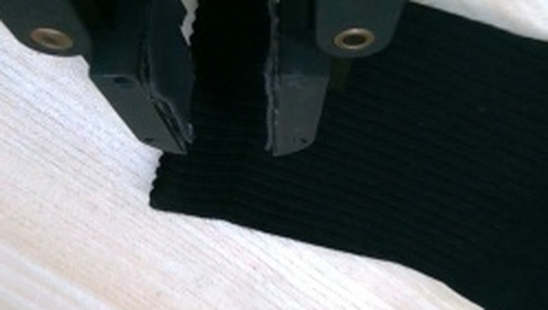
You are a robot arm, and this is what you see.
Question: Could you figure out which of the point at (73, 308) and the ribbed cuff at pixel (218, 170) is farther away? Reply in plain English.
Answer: The point at (73, 308), by depth.

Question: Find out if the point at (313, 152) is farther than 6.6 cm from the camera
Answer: yes

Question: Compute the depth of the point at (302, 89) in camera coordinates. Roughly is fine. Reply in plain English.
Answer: I'd say 8 cm.

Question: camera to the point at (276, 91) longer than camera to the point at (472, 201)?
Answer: no

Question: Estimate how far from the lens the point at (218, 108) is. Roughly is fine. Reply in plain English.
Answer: Roughly 11 cm from the viewpoint.

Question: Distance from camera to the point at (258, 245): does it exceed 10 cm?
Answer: yes

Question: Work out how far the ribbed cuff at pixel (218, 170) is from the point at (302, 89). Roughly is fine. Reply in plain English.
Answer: Roughly 5 cm in a straight line.

